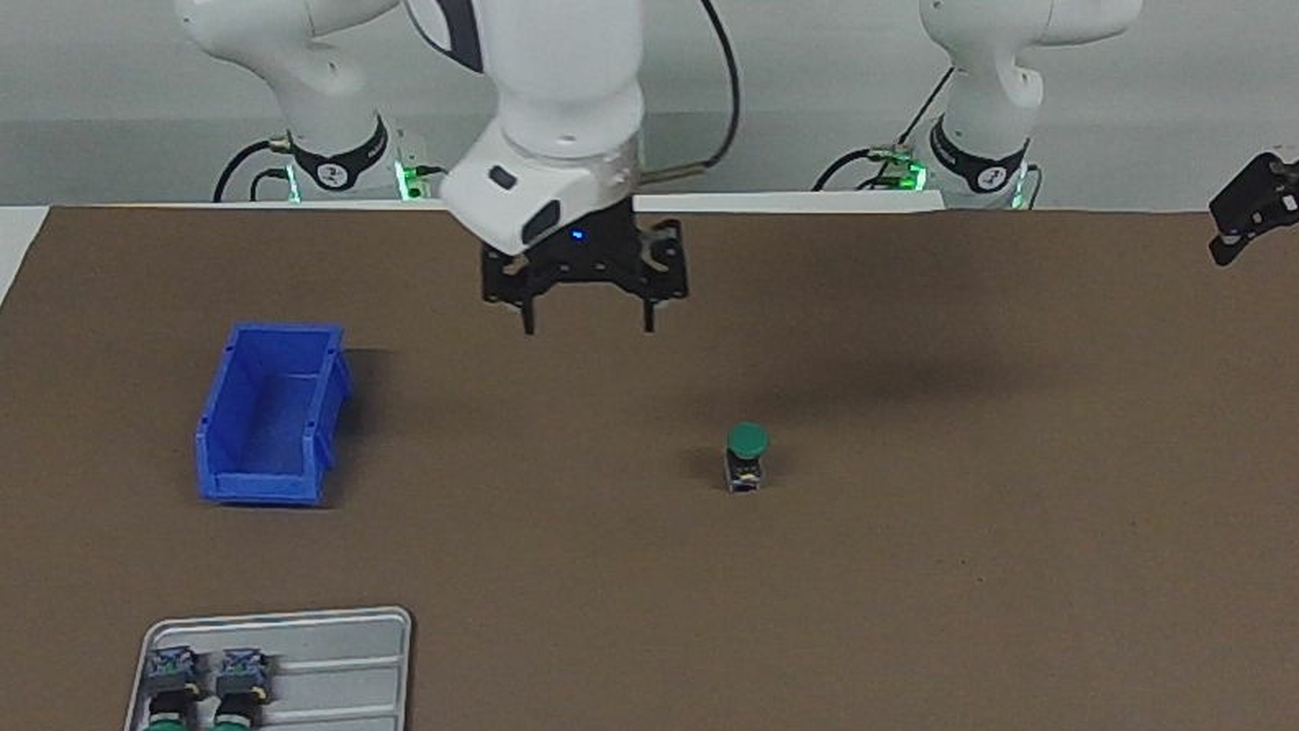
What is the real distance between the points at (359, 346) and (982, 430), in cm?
67.5
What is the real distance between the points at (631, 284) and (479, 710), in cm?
40.8
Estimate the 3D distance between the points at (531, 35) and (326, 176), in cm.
84.8
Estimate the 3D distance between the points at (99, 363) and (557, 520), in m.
0.539
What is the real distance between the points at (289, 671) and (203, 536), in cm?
17.3
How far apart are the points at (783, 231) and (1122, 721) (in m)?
0.650
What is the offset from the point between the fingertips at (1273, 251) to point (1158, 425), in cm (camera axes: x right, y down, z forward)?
5.5, 13.9, 28.7
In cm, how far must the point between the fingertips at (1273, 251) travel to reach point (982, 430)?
34.2
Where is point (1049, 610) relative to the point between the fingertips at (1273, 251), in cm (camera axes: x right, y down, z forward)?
-10.9, 30.9, 16.4
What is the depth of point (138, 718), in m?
0.857
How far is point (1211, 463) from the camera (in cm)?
103.9
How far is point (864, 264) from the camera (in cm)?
120.1
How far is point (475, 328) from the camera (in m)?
1.131
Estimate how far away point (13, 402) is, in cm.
105.7
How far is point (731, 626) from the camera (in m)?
0.929
